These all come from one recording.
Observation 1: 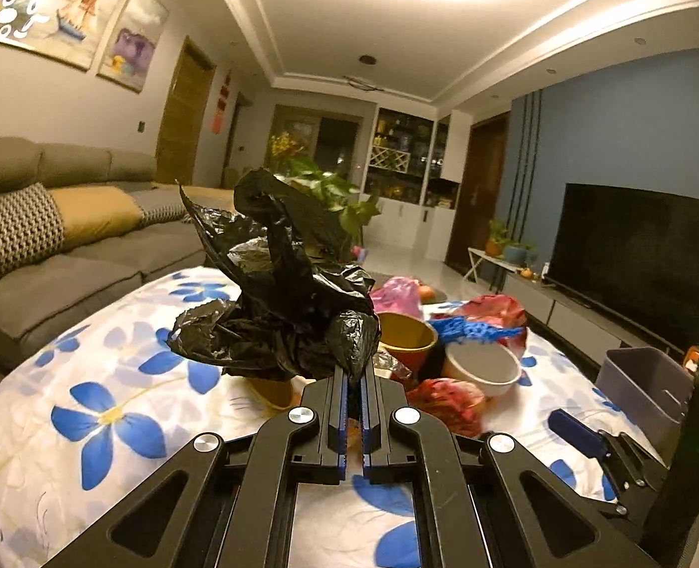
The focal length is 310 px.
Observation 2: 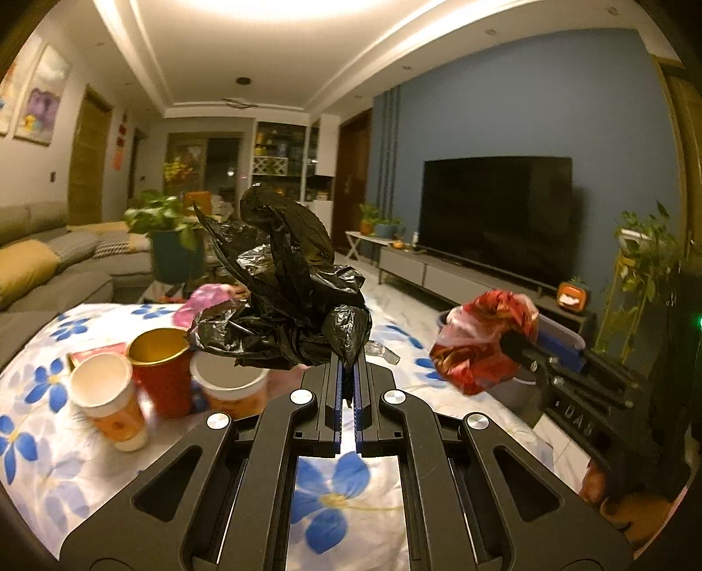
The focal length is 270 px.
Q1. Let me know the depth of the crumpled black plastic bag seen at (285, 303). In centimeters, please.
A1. 13 cm

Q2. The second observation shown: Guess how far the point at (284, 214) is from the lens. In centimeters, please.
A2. 13 cm

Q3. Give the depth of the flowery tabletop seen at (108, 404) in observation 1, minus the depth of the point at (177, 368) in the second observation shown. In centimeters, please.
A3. -4 cm

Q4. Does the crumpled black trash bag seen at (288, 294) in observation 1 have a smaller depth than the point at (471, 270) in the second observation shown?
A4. yep

